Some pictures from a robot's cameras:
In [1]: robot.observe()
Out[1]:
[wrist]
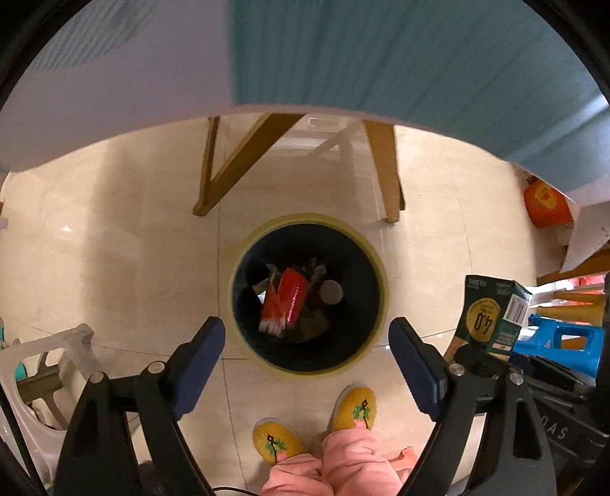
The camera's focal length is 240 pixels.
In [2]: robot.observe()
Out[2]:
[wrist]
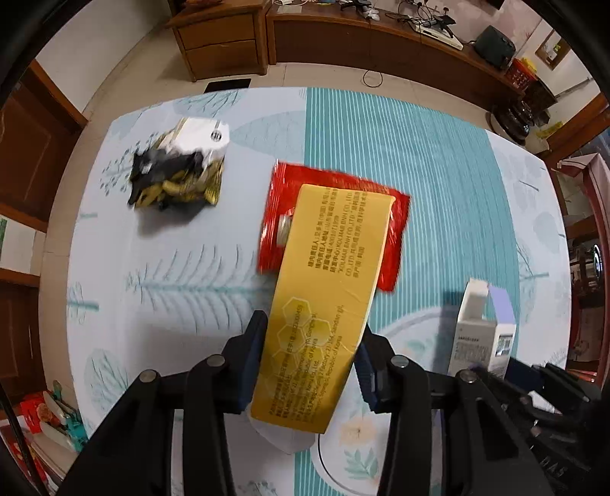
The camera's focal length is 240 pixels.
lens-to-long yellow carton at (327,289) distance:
9.1 cm.
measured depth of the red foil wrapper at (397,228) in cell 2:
14.4 cm.
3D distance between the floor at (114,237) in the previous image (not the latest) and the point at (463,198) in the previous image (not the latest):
113.7 cm.
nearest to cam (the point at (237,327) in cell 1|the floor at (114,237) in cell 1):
The point at (237,327) in cell 1.
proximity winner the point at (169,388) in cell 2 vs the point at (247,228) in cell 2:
The point at (169,388) in cell 2.
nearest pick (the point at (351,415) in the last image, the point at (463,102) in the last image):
The point at (351,415) in the last image.
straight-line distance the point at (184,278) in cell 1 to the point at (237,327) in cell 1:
30.5 cm.
